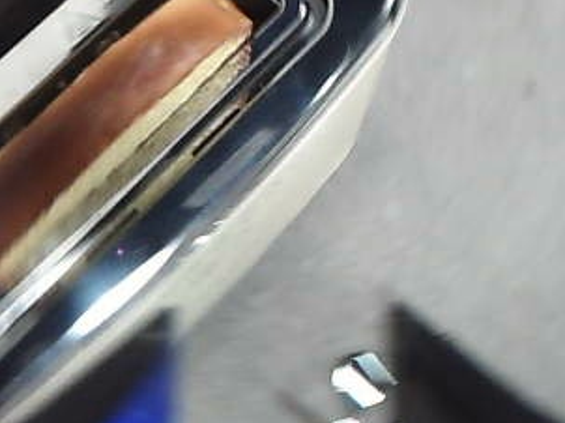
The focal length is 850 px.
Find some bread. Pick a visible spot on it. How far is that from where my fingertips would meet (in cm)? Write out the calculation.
Where the fingertips would meet: pixel (280, 333), depth ~ 13.3 cm
Bread: pixel (148, 85), depth ~ 26.4 cm
Forward = object depth - fingertip depth = 26.4 - 13.3 = 13.1 cm
Right of the fingertips ~ -4.1 cm
Down from the fingertips ~ -5.1 cm
Straight-line distance = sqrt(forward**2 + right**2 + down**2) = sqrt(13.1**2 + (-4.1)**2 + (-5.1)**2) = 14.6 cm
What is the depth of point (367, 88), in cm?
34.0
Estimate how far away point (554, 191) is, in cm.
45.4
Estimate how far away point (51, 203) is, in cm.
25.8
